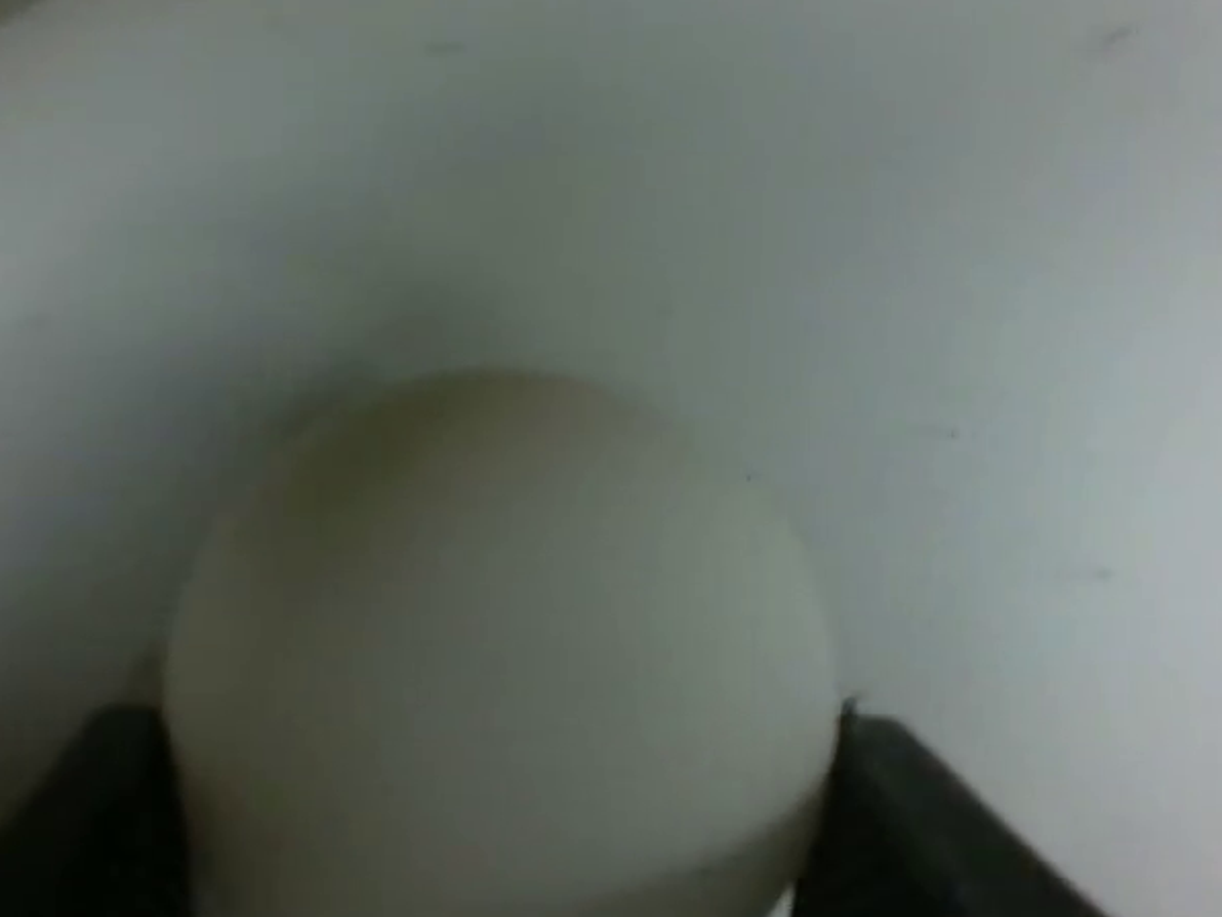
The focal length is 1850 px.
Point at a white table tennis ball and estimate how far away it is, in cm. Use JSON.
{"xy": [505, 690], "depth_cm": 9.9}
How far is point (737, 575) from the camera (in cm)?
10.6
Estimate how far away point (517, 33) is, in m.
0.156
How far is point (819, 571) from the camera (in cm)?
14.6
